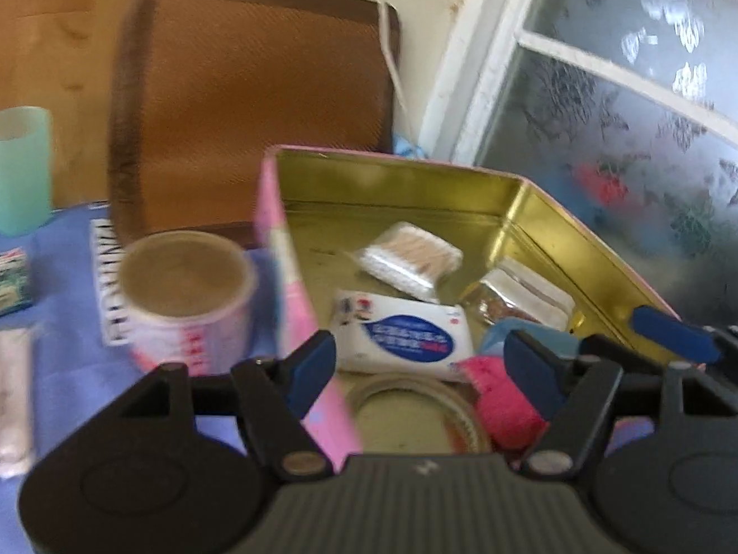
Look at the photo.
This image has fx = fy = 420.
Could the gripper sweep through the whole right half of the photo and hit the part of the pink fluffy cloth at (x=505, y=411)?
Answer: yes
Pushing the pink fluffy cloth at (x=505, y=411) from its left side in the image, would it travel toward the middle or the edge of the photo?
Answer: the edge
